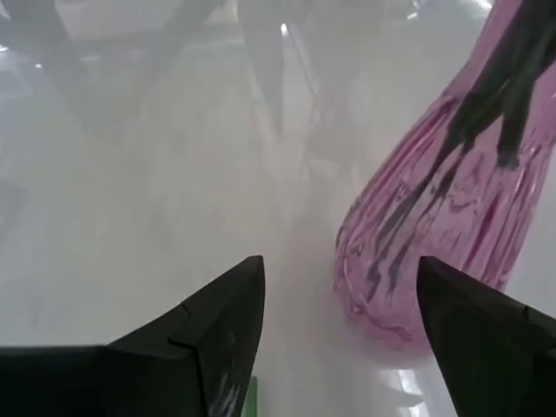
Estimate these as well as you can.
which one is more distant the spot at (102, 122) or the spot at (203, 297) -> The spot at (102, 122).
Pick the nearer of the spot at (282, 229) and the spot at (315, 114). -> The spot at (282, 229).
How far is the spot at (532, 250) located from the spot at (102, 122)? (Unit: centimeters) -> 26.1 cm.
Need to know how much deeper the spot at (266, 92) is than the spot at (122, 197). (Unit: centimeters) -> 4.9 cm.
